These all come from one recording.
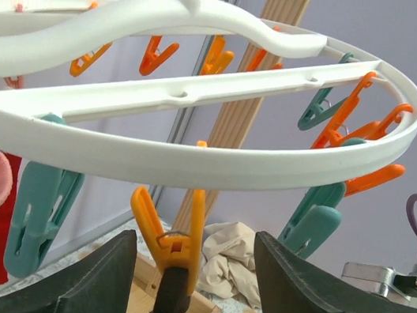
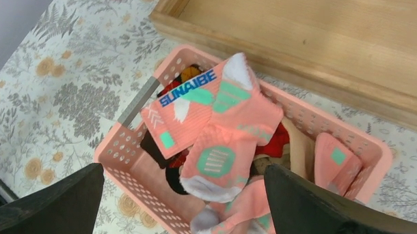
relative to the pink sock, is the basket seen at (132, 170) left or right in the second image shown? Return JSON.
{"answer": "left"}
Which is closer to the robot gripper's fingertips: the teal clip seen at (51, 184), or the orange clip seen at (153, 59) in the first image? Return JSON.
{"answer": "teal clip"}
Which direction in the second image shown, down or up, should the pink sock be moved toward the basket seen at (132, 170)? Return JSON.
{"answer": "down"}
